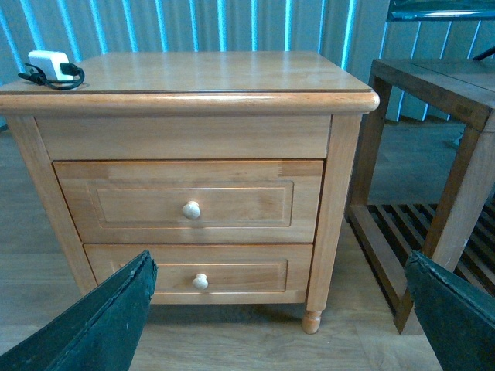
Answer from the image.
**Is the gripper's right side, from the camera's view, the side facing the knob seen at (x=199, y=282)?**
No

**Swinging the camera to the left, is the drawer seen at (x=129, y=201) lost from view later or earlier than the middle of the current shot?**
Later

